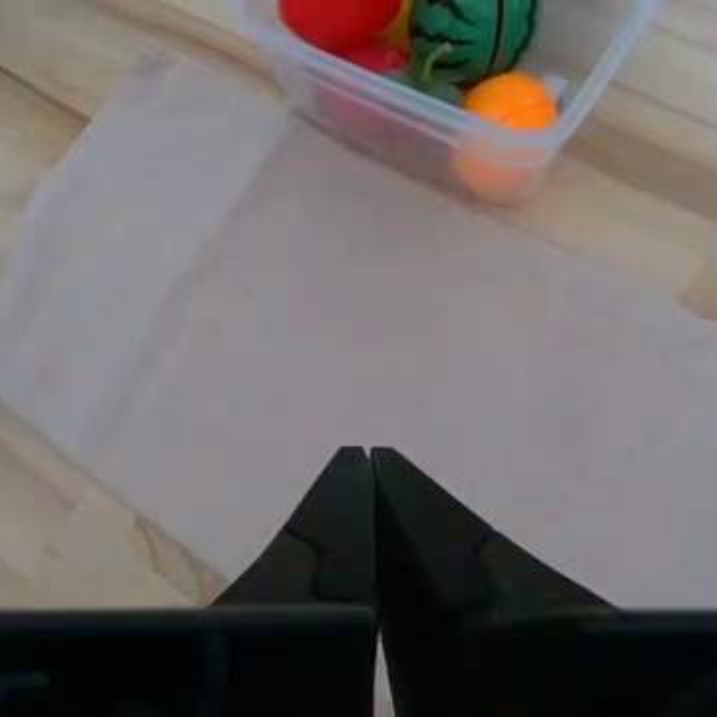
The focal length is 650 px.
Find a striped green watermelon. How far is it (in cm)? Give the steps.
Pixel: (482, 28)
Endpoints: (411, 41), (528, 41)
Apparent size = 528 - 411 = 117 px
Physical size ≈ 5.5 cm
Depth = focal length · physical size / apparent size = 650 · 5.5 / 117 = 30.6 cm
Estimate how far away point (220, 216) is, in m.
0.369
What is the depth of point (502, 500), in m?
0.303
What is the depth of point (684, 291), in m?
0.313
